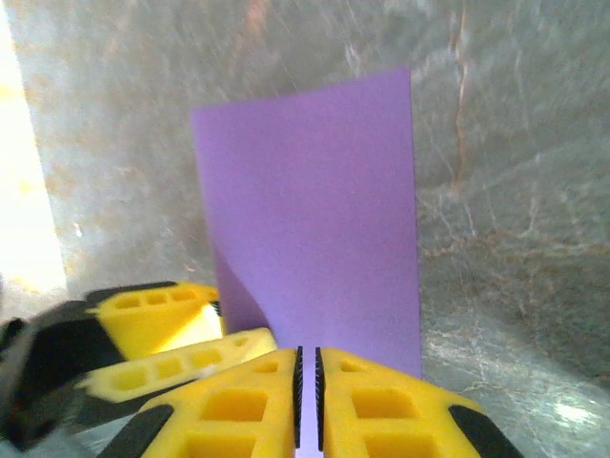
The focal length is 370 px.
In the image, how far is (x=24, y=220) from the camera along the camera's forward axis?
0.580 m

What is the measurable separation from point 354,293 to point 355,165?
0.144ft

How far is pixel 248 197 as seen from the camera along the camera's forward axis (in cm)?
14.9

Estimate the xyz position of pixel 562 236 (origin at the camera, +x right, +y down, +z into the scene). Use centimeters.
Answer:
(5.7, 0.2, 8.3)

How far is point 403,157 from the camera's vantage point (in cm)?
10.8

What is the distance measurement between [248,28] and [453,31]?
3.41 inches

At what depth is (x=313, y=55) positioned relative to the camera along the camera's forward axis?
12.5 cm

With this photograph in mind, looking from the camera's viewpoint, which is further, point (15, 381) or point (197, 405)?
point (15, 381)

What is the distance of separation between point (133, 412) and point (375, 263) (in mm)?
83

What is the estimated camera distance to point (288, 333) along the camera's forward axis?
14.8cm

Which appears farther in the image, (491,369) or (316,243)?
(316,243)

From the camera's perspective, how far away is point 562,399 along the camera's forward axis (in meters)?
0.089

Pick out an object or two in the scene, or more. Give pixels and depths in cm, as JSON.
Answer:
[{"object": "paper", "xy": [315, 191], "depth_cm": 13.2}]

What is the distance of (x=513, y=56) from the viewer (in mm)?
83

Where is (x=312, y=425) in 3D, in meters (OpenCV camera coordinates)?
(0.001, 0.081, 0.150)

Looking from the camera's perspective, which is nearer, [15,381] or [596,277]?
[596,277]

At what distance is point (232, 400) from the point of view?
0.072m

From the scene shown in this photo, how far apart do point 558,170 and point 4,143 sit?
0.707m
